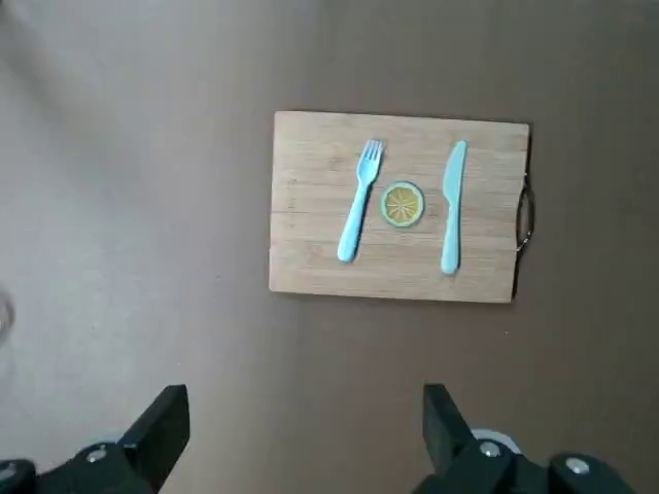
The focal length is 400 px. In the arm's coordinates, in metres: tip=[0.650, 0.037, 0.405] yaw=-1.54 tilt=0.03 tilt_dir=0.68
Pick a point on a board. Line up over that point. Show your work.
Board: pixel (308, 248)
Going straight down, the gripper lands at: (330, 261)
Offset right in the image: about -0.029 m
Offset up in the image: about 0.019 m
Image right, in the arm's axes = (cos(yaw), sin(yaw)) = (cos(-1.54), sin(-1.54)) = (0.031, -1.000)
Image up, in the arm's axes = (-sin(yaw), cos(yaw)) = (1.000, 0.031)
Move = offset right * image right + offset up * image up = -0.029 * (0.031, -1.000) + 0.019 * (1.000, 0.031) = (0.018, 0.030) m
Goal = tip + move = (0.650, 0.037) + (0.018, 0.030) = (0.668, 0.067) m
Length of the move = sqrt(0.018^2 + 0.030^2) = 0.035 m
Lined up already (within 0.02 m)? 0.035 >= 0.02, so no
